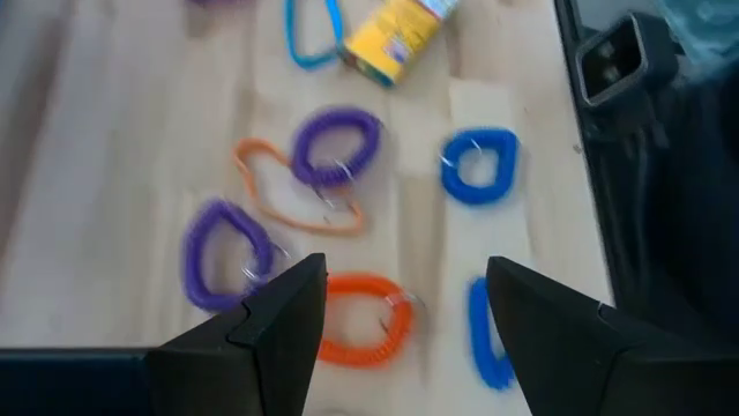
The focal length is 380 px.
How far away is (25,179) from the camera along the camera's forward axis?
17.6cm

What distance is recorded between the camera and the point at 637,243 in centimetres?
23.6

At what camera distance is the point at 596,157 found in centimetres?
25.0

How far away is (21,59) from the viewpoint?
0.191 meters

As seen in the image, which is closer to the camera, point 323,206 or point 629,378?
point 629,378

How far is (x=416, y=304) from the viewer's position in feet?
0.651

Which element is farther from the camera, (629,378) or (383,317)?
(383,317)

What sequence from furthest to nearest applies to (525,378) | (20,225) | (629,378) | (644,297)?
(644,297) > (20,225) > (525,378) > (629,378)

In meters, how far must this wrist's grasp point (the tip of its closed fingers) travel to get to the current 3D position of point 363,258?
0.091

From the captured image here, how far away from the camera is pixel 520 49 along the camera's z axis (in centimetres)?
26.7

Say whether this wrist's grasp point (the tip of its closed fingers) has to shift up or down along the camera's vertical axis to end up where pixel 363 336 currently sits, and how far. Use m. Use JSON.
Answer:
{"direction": "down", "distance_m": 0.044}

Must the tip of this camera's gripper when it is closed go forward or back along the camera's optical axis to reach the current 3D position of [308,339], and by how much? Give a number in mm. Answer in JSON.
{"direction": "back", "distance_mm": 24}

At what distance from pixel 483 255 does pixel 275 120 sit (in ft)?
0.463

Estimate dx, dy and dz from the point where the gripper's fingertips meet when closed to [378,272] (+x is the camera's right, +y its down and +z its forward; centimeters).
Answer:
(-0.7, 1.3, 8.9)

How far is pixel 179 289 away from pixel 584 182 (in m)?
0.248

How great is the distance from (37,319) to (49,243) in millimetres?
34

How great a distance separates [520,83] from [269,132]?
17.3 centimetres

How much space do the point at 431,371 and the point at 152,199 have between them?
16.5cm

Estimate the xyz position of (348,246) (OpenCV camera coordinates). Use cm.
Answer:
(-1.3, 1.9, 20.0)

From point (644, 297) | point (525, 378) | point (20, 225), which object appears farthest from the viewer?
point (644, 297)

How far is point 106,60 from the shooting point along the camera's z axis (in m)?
0.201

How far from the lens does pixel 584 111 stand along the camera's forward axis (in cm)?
25.5

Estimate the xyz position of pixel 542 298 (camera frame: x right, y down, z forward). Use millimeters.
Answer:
(35, 18, 78)

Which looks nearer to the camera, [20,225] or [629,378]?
[629,378]

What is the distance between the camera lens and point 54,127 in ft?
0.607

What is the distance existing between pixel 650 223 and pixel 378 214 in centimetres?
17.6

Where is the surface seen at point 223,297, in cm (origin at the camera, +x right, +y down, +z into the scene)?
(-7.0, 4.1, 17.5)
